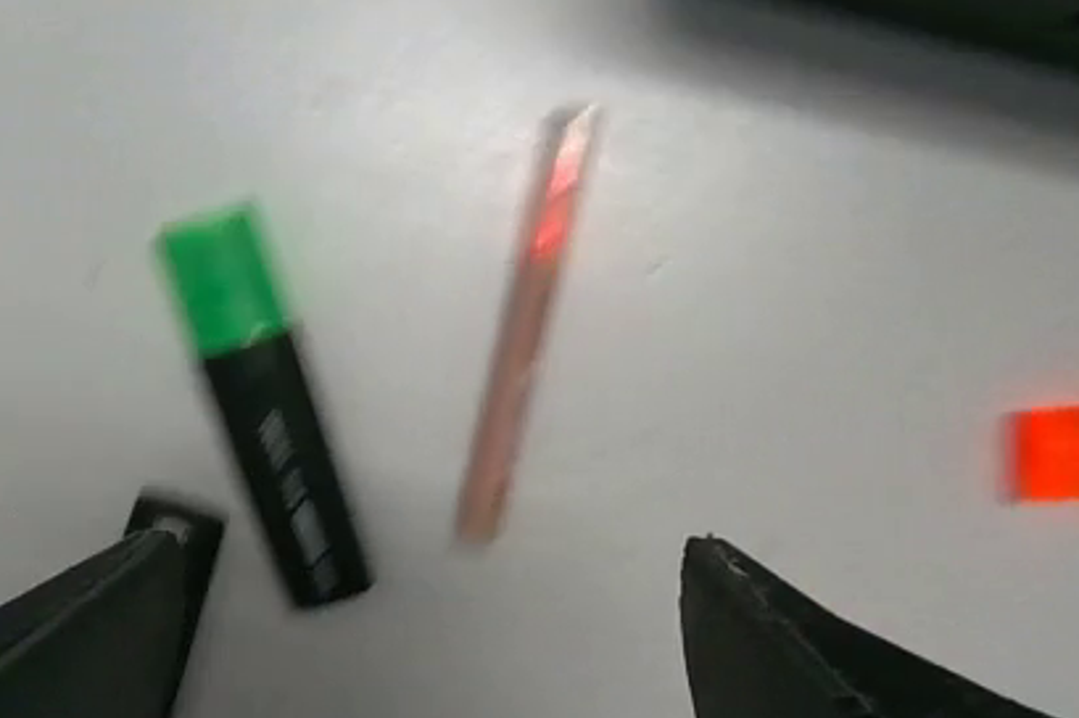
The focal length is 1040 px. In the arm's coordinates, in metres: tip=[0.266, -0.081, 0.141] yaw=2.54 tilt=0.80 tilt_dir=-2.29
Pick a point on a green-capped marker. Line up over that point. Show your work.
Green-capped marker: at (267, 413)
Spot straight below the gripper: (391, 458)
Offset right in the image ≈ -0.032 m
Offset up in the image ≈ 0.013 m
Image right, in the arm's axes = (cos(yaw), sin(yaw)) = (cos(2.54), sin(2.54)) = (-0.824, 0.566)
Image up, in the arm's axes = (-sin(yaw), cos(yaw)) = (-0.566, -0.824)
Move = offset right × image right + offset up × image up = -0.032 × (-0.824, 0.566) + 0.013 × (-0.566, -0.824) = (0.019, -0.029) m
New position = tip + move = (0.266, -0.081) + (0.019, -0.029) = (0.285, -0.110) m
Distance to move = √(0.019² + (-0.029)²) = 0.035 m
Already lined up (within 0.02 m)? 0.035 ≥ 0.02, so no
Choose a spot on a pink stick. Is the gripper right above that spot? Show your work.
Pink stick: at (523, 360)
Spot straight below the gripper: (391, 458)
Offset right in the image ≈ 0.034 m
Offset up in the image ≈ 0.027 m
Image right, in the arm's axes = (cos(yaw), sin(yaw)) = (cos(2.54), sin(2.54)) = (-0.824, 0.566)
Image up, in the arm's axes = (-sin(yaw), cos(yaw)) = (-0.566, -0.824)
Move = offset right × image right + offset up × image up = 0.034 × (-0.824, 0.566) + 0.027 × (-0.566, -0.824) = (-0.043, -0.003) m
New position = tip + move = (0.266, -0.081) + (-0.043, -0.003) = (0.223, -0.084) m
Distance to move = √((-0.043)² + (-0.003)²) = 0.043 m
Lined up (within 0.02 m)? 0.043 ≥ 0.02, so no
